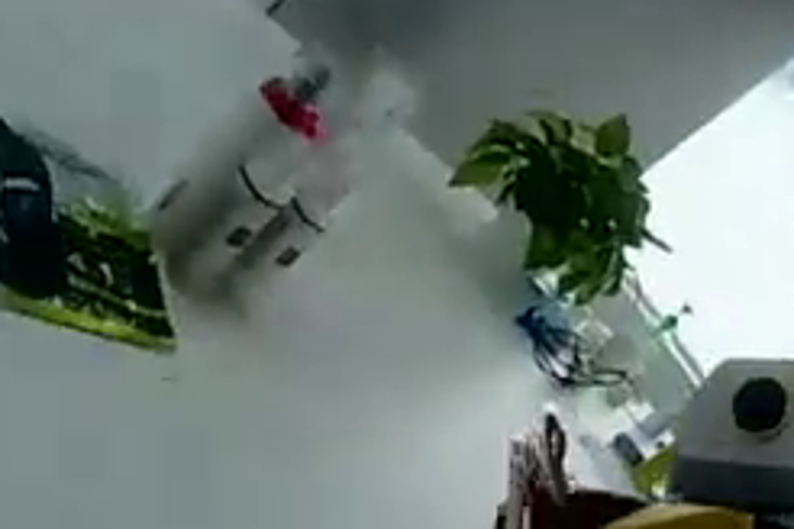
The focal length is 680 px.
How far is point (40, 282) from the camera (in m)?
0.280
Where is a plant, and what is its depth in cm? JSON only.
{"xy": [559, 169], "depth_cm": 116.6}
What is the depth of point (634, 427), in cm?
148.1
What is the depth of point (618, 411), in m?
1.408
